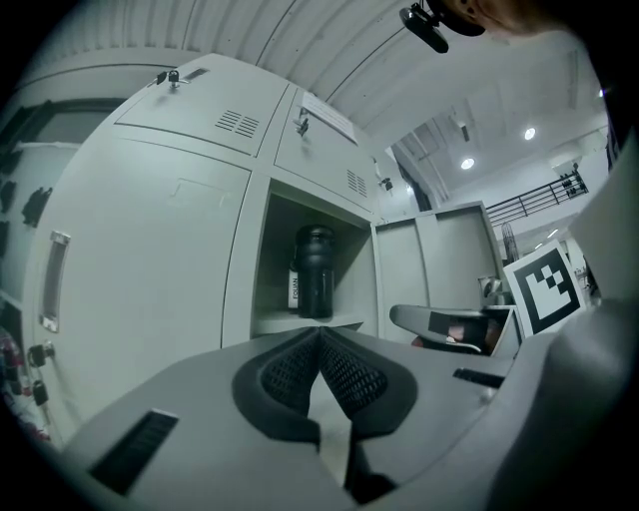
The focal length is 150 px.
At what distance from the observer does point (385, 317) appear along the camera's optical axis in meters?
0.30

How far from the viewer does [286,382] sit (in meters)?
0.07

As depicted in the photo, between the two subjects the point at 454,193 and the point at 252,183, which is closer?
the point at 252,183

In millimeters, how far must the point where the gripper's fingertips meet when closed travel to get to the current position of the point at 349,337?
25

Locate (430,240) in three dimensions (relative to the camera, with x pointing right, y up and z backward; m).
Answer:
(0.232, 0.030, -0.272)

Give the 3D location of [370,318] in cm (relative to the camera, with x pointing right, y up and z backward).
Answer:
(12.0, -15.0, -32.5)

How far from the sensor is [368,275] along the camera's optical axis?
0.36 metres

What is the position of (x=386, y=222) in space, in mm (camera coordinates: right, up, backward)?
(159, 76, -333)

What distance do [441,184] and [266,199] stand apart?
723.3 centimetres

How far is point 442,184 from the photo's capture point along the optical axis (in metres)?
4.70

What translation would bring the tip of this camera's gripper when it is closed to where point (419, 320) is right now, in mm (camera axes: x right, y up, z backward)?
(83, -7, -6)

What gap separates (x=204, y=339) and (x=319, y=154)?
0.39 metres

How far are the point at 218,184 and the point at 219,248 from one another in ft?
0.28

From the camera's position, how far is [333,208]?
0.30m

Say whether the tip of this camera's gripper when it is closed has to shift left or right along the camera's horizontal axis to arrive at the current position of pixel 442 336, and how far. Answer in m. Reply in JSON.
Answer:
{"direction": "right", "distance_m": 0.099}

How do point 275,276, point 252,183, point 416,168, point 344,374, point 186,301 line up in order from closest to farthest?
point 344,374 < point 186,301 < point 252,183 < point 275,276 < point 416,168

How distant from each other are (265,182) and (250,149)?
69mm

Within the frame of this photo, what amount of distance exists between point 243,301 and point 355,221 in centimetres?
28.4

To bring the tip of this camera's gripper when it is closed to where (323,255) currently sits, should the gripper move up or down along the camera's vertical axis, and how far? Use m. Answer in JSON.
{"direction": "up", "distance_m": 0.052}

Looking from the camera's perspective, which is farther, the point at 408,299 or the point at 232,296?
the point at 408,299

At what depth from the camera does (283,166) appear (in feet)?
0.77

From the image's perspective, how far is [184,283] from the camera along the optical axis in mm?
123

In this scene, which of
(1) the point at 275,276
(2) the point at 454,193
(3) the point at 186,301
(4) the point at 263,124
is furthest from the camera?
(2) the point at 454,193

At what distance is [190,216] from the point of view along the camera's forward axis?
0.14m

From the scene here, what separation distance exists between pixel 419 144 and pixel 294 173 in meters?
5.56

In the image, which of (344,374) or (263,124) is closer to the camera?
(344,374)

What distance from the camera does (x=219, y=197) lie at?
163mm
